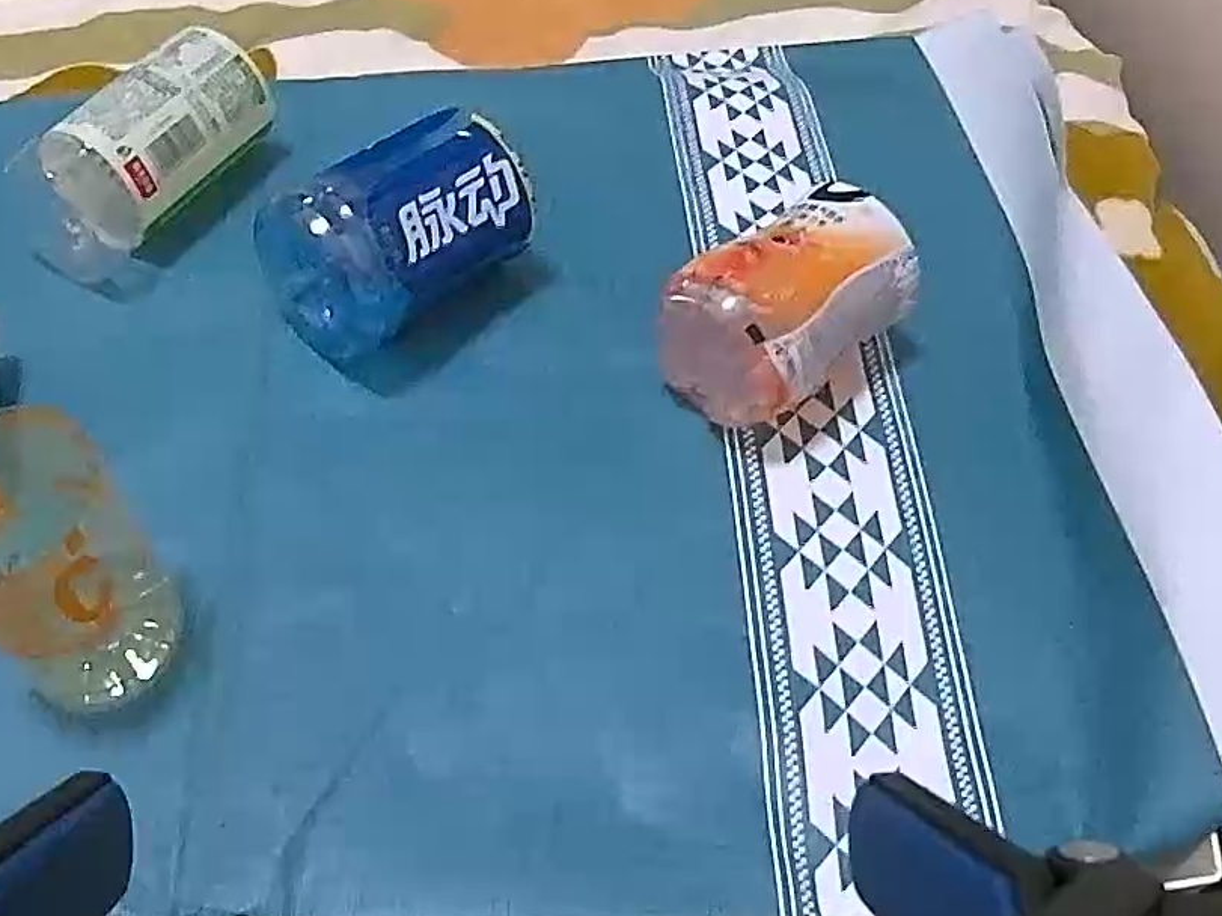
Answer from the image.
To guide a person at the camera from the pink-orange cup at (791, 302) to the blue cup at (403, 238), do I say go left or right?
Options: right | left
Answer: left
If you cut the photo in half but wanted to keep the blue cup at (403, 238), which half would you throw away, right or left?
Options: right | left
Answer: right
